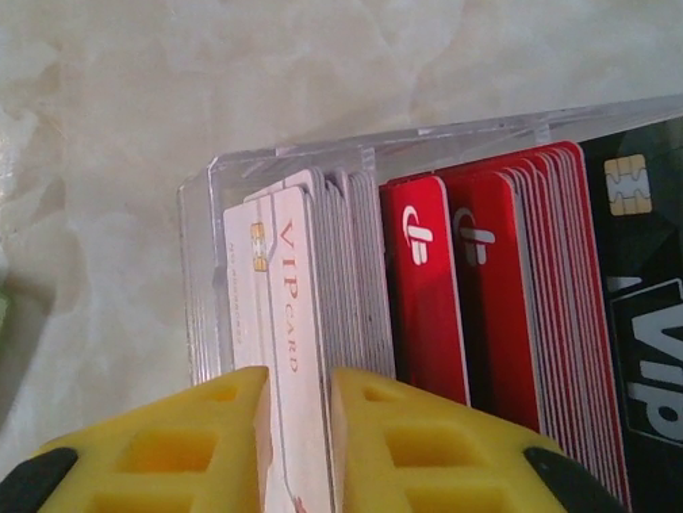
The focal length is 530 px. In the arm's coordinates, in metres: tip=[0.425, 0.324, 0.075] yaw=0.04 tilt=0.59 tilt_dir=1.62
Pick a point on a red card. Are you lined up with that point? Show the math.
Red card: pixel (426, 309)
Spot straight below the gripper: (302, 386)
Offset right in the image ≈ 0.022 m
Offset up in the image ≈ 0.015 m
Image right, in the arm's axes = (cos(yaw), sin(yaw)) = (cos(0.04), sin(0.04)) = (0.999, 0.040)
Image up, in the arm's axes = (-sin(yaw), cos(yaw)) = (-0.040, 0.999)
Move = offset right · image right + offset up · image up = 0.022 · (0.999, 0.040) + 0.015 · (-0.040, 0.999) = (0.021, 0.016) m
Goal = tip + move = (0.425, 0.324) + (0.021, 0.016) = (0.446, 0.340) m
Distance to move = √(0.021² + 0.016²) = 0.026 m
Lined up (within 0.02 m)? 0.026 ≥ 0.02, so no
